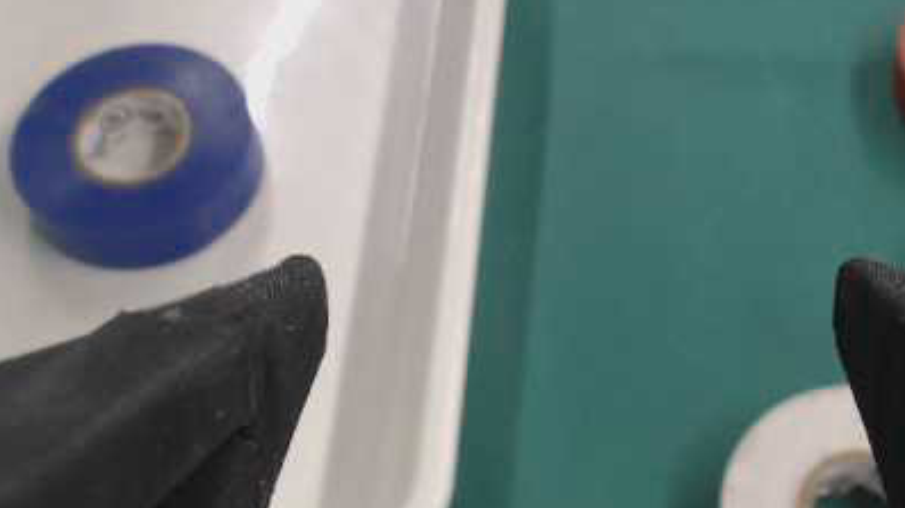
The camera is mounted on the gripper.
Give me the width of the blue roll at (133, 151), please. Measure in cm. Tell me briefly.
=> The blue roll at (133, 151) has a width of 7.3 cm.
